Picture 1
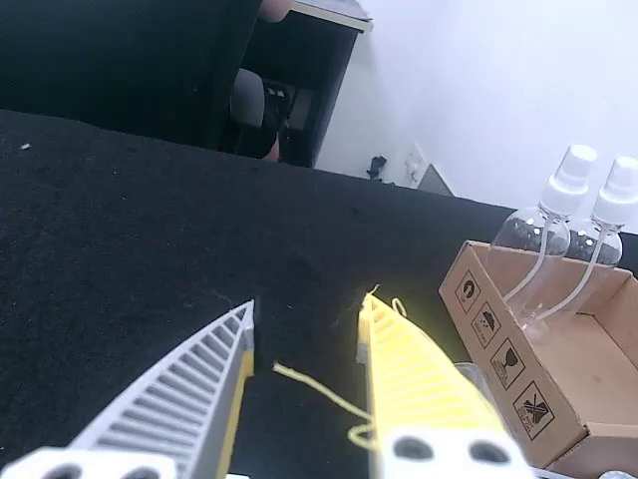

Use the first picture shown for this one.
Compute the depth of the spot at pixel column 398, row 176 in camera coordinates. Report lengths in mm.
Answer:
~1804 mm
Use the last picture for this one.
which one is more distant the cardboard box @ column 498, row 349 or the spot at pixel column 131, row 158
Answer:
the spot at pixel column 131, row 158
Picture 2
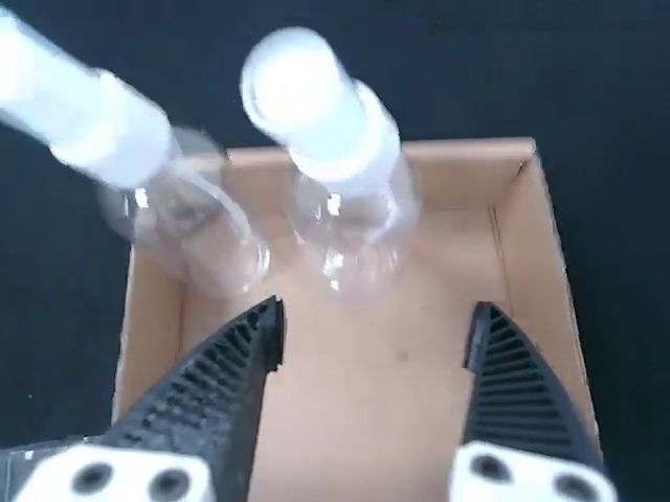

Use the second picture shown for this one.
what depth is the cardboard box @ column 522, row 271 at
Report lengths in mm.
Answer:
~192 mm
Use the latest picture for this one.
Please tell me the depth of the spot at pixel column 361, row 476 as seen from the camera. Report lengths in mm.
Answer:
~193 mm
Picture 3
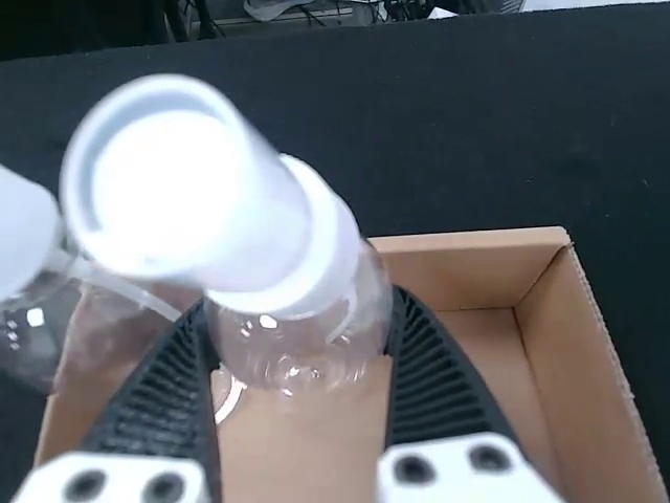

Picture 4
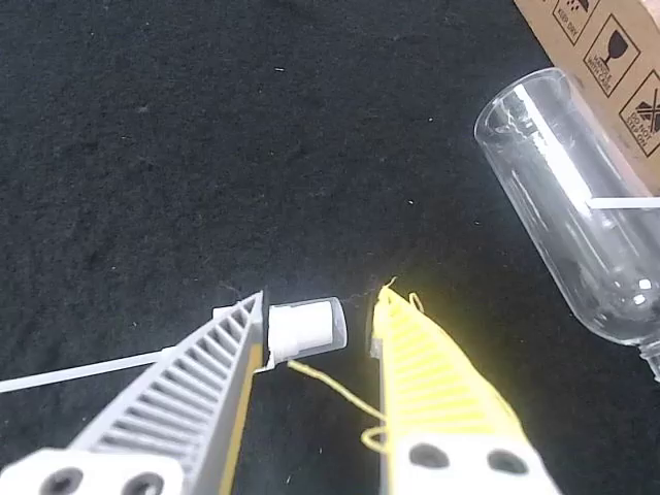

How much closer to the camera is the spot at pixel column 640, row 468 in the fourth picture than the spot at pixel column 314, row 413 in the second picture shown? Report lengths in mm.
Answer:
43 mm
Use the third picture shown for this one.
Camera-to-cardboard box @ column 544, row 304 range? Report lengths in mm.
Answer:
~159 mm
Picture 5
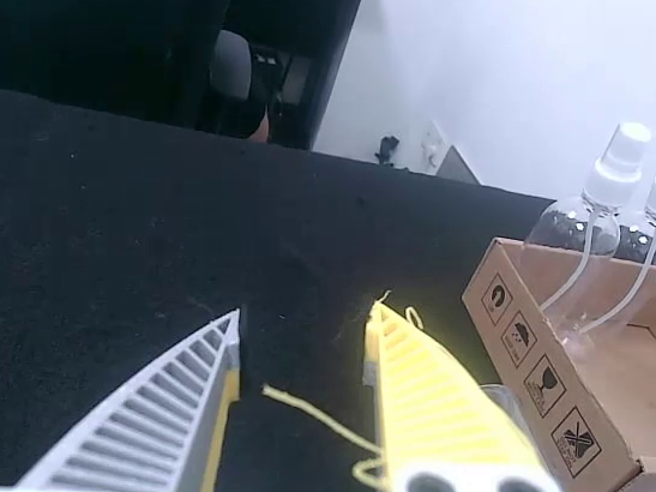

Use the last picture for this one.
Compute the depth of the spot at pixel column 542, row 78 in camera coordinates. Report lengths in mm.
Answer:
~1268 mm
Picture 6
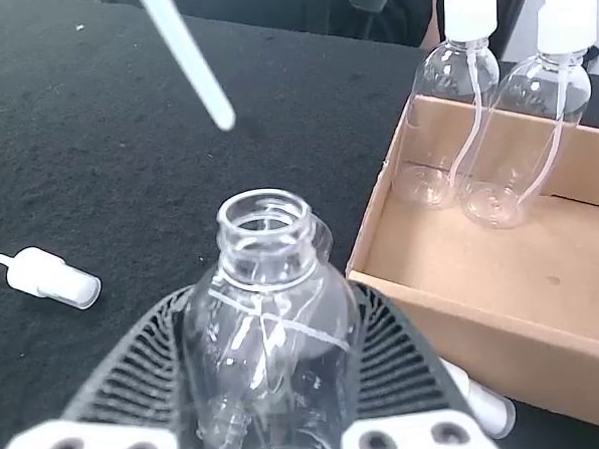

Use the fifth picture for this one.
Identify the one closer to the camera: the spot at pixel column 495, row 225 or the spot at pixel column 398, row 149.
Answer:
the spot at pixel column 495, row 225
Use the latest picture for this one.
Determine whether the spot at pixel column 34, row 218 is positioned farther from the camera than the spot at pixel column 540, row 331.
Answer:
yes
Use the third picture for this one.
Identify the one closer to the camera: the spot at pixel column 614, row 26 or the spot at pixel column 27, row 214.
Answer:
the spot at pixel column 27, row 214
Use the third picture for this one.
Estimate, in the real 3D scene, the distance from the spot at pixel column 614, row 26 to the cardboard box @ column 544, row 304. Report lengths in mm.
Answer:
~180 mm
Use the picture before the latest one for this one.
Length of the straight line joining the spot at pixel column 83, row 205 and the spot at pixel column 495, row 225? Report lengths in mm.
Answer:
~365 mm
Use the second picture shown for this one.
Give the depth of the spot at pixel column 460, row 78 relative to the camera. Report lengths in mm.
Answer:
~240 mm
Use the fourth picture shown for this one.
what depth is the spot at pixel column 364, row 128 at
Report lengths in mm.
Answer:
~243 mm
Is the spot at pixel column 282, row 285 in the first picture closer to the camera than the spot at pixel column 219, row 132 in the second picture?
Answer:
no
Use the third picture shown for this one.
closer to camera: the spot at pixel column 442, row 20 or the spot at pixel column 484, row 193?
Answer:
the spot at pixel column 484, row 193
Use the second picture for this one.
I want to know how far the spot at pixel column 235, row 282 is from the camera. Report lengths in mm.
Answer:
~196 mm
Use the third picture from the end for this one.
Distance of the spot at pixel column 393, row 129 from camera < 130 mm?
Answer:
no
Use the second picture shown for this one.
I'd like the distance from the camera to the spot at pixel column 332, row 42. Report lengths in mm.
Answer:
~250 mm
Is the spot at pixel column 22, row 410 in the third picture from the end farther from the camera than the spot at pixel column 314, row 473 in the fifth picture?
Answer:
no
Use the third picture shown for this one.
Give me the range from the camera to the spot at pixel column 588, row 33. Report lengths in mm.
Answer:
~248 mm
